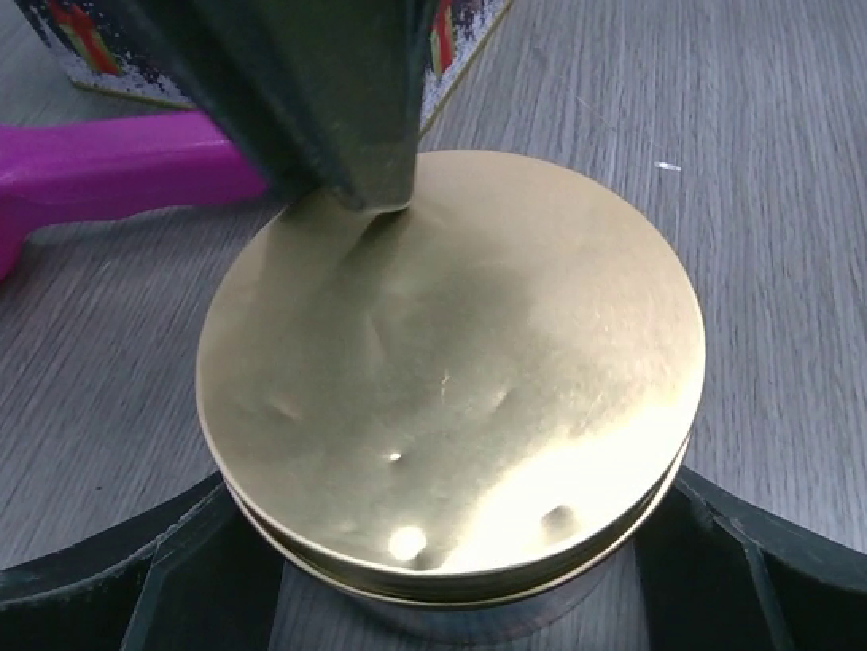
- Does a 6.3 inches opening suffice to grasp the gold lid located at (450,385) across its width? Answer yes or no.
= Yes.
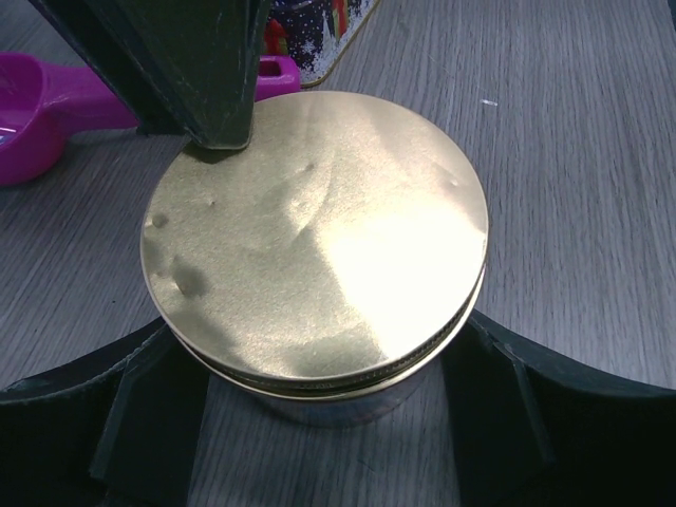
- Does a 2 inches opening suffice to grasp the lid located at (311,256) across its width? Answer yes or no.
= No.
